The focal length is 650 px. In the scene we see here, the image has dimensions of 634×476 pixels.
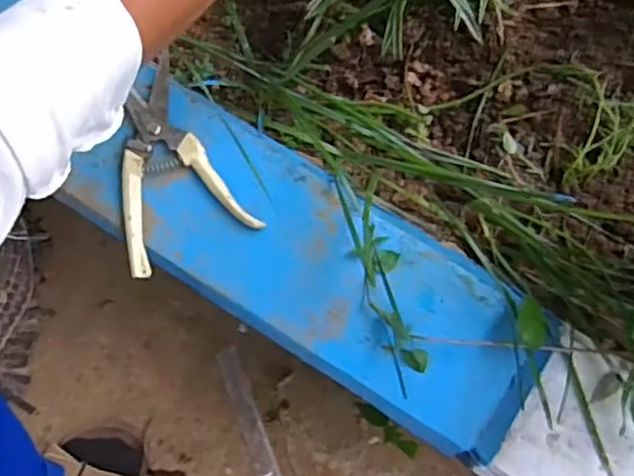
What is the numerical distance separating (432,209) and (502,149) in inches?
3.62

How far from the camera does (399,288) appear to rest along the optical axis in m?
0.52

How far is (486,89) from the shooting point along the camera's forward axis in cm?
61.1

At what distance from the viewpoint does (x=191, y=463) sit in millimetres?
720

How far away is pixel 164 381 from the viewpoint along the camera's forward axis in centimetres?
73.3

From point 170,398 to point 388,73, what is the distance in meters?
0.43

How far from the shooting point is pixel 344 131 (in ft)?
1.93

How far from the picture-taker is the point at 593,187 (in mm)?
599

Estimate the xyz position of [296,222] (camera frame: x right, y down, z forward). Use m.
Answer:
(-0.017, -0.012, 0.516)

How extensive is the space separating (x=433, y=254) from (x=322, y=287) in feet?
0.31

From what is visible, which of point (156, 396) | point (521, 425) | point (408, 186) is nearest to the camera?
point (521, 425)

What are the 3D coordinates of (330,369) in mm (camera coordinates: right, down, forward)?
(10, 103, 519)

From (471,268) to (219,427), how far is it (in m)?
0.36

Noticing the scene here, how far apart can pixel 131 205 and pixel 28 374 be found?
336 millimetres

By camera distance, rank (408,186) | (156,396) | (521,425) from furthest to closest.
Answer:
(156,396), (408,186), (521,425)

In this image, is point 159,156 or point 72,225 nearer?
point 159,156

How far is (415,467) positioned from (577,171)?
0.36 meters

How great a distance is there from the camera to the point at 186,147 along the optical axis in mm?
513

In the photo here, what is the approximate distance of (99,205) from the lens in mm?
522

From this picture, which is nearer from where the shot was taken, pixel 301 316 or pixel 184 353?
pixel 301 316

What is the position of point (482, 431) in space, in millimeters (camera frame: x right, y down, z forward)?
(126, 147, 512)

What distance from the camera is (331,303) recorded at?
51.3cm

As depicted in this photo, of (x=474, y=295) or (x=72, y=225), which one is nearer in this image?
(x=474, y=295)
